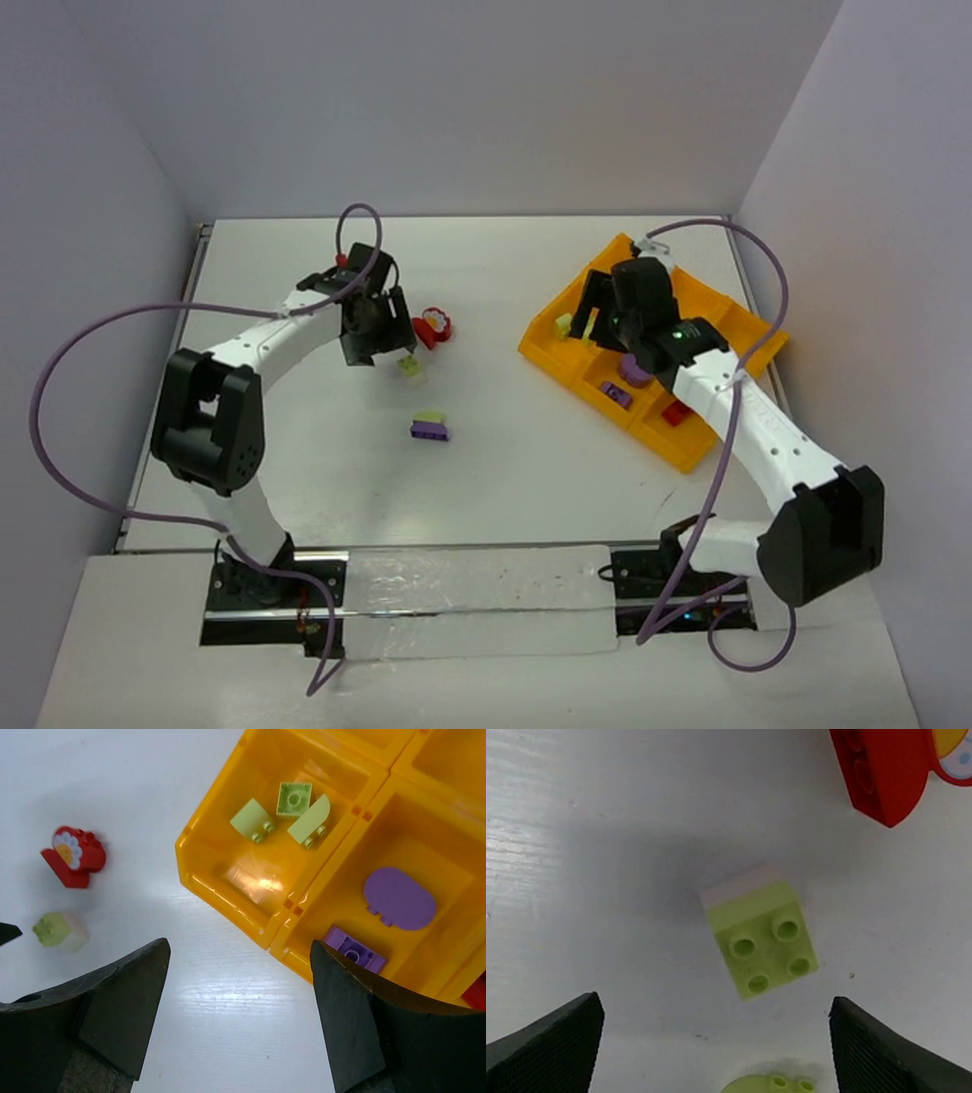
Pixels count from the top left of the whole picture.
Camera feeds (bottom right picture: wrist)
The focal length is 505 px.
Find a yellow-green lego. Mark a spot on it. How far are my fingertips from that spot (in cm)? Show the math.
Where the fingertips would meet: at (713, 1003), depth ≈ 14.9 cm
Yellow-green lego: at (759, 940), depth ≈ 17.5 cm
Ahead = object depth − fingertip depth = 17.5 − 14.9 = 2.6 cm
Right of the fingertips ≈ 1.5 cm
Down from the fingertips ≈ -1.9 cm
Total distance = √(ahead² + right² + down²) = √(2.6² + 1.5² + (-1.9)²) = 3.6 cm
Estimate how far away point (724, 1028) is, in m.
0.238
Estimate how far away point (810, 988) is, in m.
0.238
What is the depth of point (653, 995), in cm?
22.3
